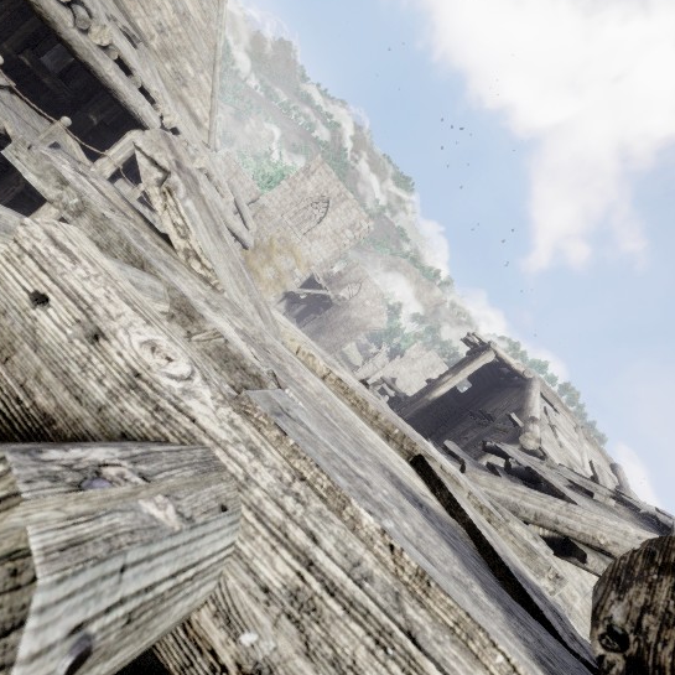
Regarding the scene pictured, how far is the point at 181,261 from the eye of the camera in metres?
1.91

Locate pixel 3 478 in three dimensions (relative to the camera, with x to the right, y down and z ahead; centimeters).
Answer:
(-32, 14, 40)

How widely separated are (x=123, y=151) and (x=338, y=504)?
11457mm

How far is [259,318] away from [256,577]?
1.67m

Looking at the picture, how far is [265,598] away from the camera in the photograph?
0.69 metres

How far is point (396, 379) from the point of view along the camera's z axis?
48.7 metres

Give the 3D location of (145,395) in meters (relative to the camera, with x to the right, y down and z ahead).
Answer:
(-0.39, 0.12, 0.81)

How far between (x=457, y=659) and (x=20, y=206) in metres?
14.8

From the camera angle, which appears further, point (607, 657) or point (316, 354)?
point (316, 354)

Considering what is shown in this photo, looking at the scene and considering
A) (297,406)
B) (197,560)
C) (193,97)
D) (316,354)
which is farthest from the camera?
(193,97)

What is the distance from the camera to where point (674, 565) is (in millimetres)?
877

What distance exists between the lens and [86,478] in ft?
1.54

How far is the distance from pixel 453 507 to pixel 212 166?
14644 millimetres

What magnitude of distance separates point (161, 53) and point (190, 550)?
46.3 feet

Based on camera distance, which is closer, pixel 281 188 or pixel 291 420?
pixel 291 420

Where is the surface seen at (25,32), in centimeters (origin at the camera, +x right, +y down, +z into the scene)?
(-694, -679, 854)

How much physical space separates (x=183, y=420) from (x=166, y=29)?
45.0ft

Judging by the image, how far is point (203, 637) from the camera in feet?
2.22

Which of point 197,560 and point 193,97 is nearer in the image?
point 197,560

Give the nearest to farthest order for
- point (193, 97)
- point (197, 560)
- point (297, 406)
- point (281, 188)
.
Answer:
point (197, 560)
point (297, 406)
point (193, 97)
point (281, 188)

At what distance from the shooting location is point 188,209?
198 centimetres

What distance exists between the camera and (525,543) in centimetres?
219

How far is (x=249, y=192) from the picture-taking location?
90.6ft
